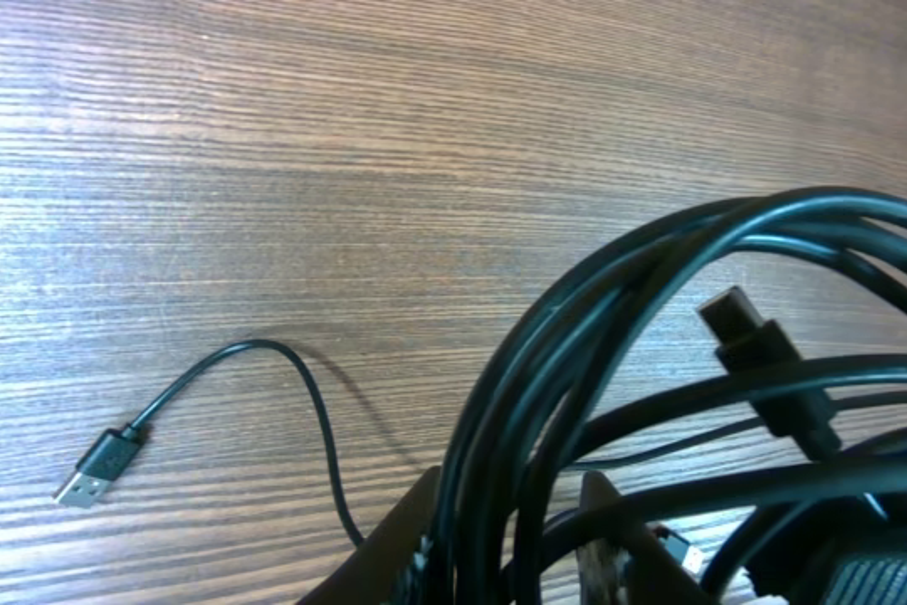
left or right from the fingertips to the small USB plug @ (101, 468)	left
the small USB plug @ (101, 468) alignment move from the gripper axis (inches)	left: 6.1; down: 2.8
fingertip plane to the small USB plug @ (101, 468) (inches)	3.2
